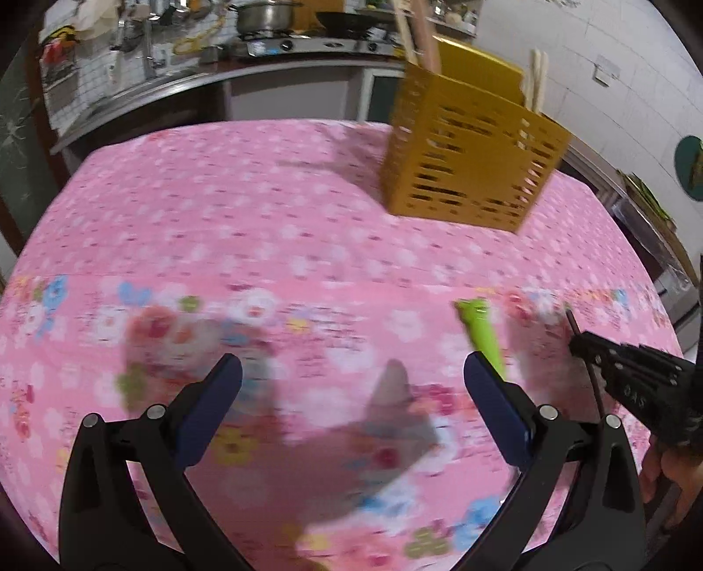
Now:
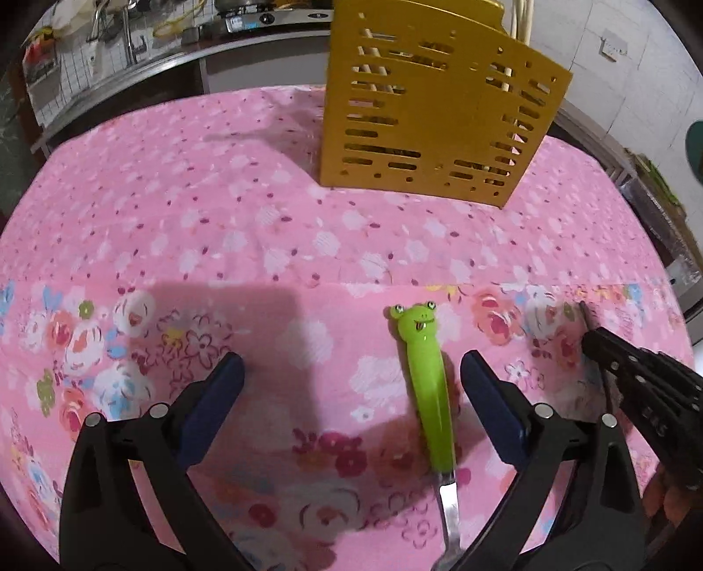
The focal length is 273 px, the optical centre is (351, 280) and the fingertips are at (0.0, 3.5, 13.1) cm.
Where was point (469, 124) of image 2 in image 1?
[499, 174]
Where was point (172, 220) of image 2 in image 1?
[272, 232]
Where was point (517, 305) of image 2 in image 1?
[533, 302]
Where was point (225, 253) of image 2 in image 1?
[333, 261]
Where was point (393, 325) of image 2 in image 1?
[459, 312]
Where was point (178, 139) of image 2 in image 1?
[249, 161]
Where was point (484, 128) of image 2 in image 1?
[509, 176]
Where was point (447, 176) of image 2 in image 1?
[480, 210]
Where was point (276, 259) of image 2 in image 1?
[376, 267]
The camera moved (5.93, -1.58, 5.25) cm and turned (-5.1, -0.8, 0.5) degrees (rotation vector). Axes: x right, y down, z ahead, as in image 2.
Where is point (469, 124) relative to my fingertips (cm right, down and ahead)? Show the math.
Same point in image 1: (499, 174)
Lens distortion: too large to triangulate
Depth by eye ≈ 13.7 cm
Right of the camera ≈ 7.4 cm
Down from the camera ≈ -9.6 cm
From the fingertips = (right, down, depth) - fingertips = (7.4, -9.6, 13.7) - (0.0, 3.5, 13.1) = (7.4, -13.1, 0.6) cm
Would closing now pinch that exact spot? no
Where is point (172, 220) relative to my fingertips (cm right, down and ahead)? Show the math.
Same point in image 1: (272, 232)
Lens distortion: too large to triangulate
Depth by eye ≈ 14.7 cm
Right of the camera ≈ -11.7 cm
Down from the camera ≈ -3.9 cm
From the fingertips = (right, down, depth) - fingertips = (-11.7, -3.9, 14.7) - (0.0, 3.5, 13.1) = (-11.7, -7.4, 1.6) cm
Would closing now pinch that exact spot? no
